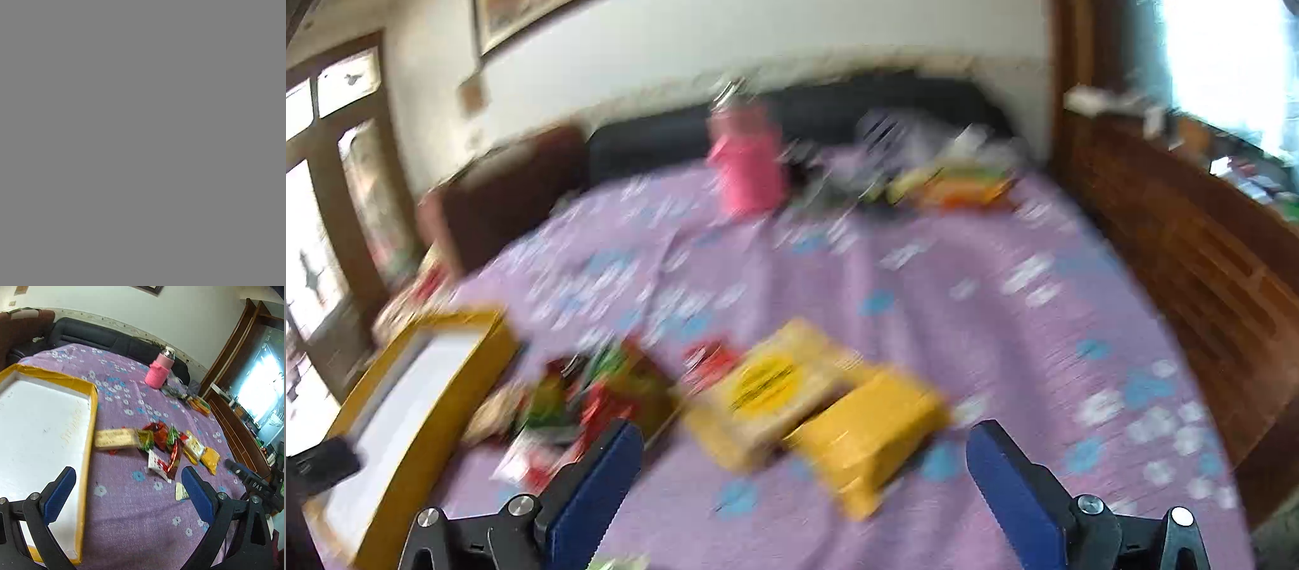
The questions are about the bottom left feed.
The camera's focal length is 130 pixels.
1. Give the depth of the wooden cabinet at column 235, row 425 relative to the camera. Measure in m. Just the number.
0.984
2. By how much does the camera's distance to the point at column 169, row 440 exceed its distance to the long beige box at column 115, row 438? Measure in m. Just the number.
0.058
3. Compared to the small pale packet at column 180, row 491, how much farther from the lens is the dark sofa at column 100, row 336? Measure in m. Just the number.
0.948
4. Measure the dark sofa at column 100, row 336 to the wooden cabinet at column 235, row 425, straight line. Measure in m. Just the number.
1.617
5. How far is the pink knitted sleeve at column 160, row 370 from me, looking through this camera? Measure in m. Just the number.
0.498
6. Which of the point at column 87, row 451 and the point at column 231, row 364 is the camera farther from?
point at column 231, row 364
